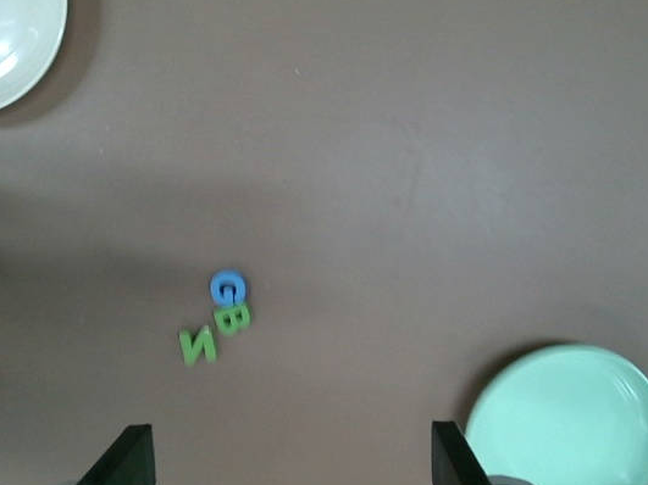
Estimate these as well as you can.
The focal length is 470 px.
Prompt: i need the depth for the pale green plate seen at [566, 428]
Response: Estimated at 46.5 cm.

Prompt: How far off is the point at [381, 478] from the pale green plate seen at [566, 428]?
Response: Just about 19.3 cm.

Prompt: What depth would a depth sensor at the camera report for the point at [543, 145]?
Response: That's 43.1 cm.

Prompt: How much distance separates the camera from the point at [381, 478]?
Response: 46.6 cm, roughly.

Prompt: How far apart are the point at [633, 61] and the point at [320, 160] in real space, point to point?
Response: Roughly 29.4 cm in a straight line.

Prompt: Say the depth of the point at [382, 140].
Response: The point at [382, 140] sits about 42.4 cm away.

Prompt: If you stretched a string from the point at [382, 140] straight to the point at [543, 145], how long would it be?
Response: Estimated: 14.8 cm.

